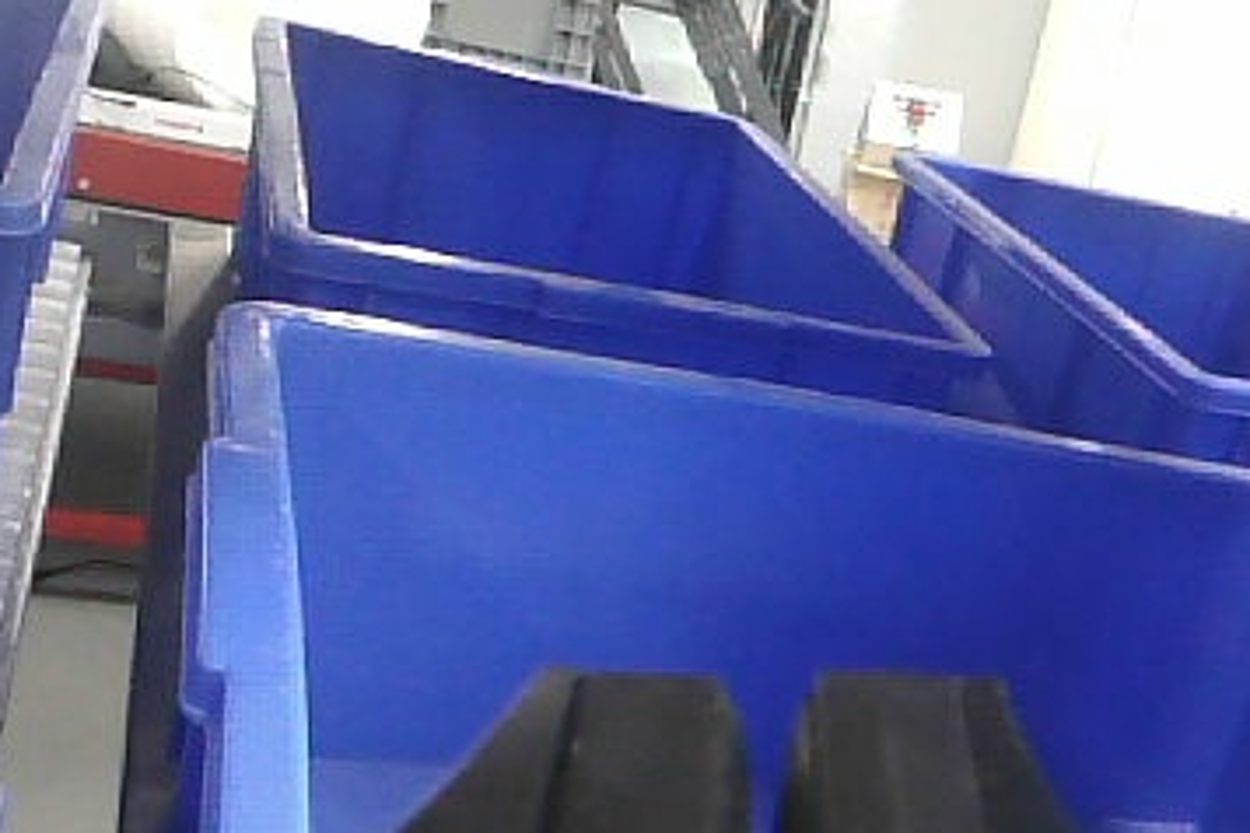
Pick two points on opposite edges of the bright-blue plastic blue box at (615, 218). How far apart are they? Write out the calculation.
True size ≈ 34.6 cm
Opposite edges: (253, 157), (899, 266)
Size in the image = √((899 − 253)² + (266 − 157)²) = 655 px
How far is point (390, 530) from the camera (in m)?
0.615
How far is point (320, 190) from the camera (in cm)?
114.8
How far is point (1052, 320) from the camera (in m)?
1.018
